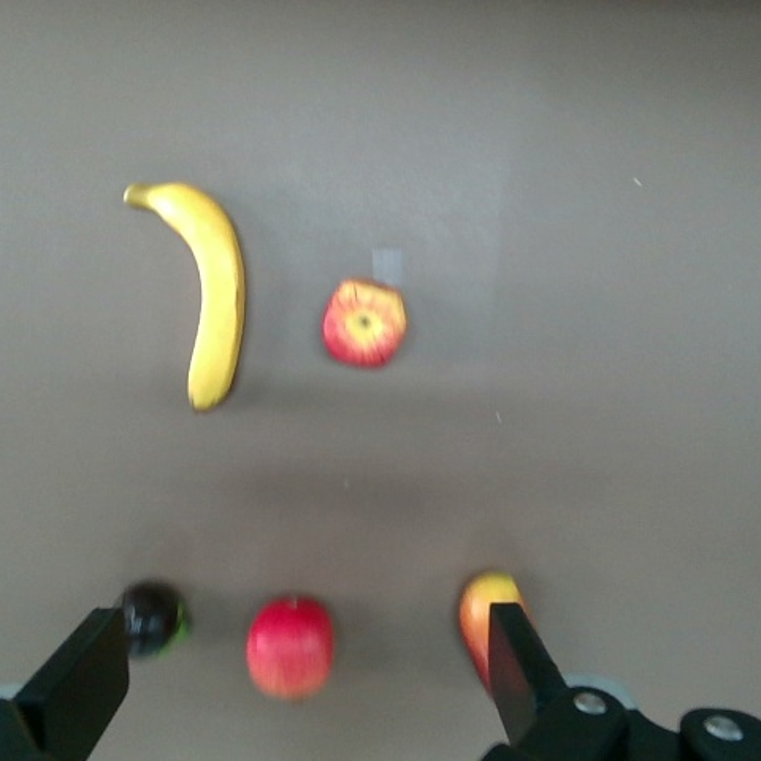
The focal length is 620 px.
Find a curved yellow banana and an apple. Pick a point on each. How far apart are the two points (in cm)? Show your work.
Curved yellow banana: pixel (198, 221), depth ~ 48.9 cm
Apple: pixel (290, 638), depth ~ 51.6 cm
Gap across the image ~ 35.1 cm
Depth gap = 51.6 - 48.9 = 2.7 cm
Distance = sqrt(gap across the image**2 + depth gap**2) = sqrt(35.1**2 + 2.7**2) = 35.2 cm
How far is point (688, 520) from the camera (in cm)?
54.9
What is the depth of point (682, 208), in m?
0.503
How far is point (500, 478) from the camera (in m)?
0.546
